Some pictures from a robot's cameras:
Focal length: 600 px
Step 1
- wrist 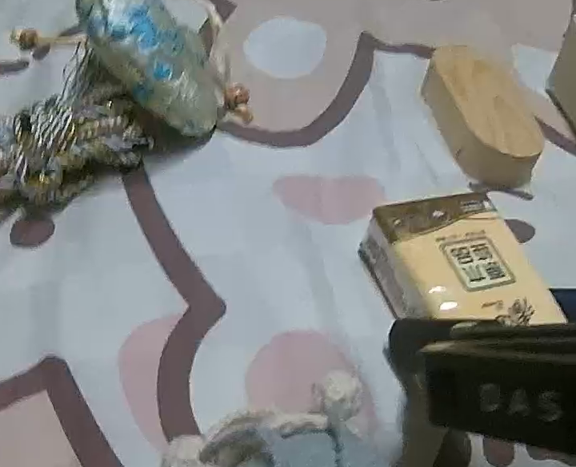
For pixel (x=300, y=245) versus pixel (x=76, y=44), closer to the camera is pixel (x=300, y=245).
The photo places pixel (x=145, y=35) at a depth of 221mm.
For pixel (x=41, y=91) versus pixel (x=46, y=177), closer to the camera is pixel (x=46, y=177).
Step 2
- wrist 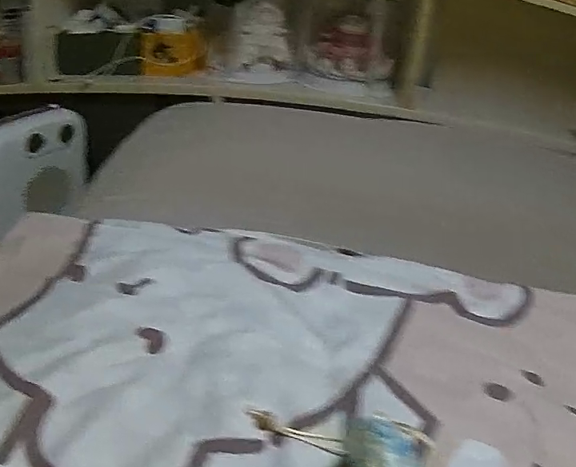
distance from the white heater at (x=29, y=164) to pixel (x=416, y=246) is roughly 677mm
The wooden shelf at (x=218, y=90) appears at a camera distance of 1080mm.
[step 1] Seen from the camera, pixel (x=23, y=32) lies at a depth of 327mm.
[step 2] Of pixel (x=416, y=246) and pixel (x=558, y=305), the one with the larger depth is pixel (x=416, y=246).
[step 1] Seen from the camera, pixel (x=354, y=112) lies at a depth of 295mm.
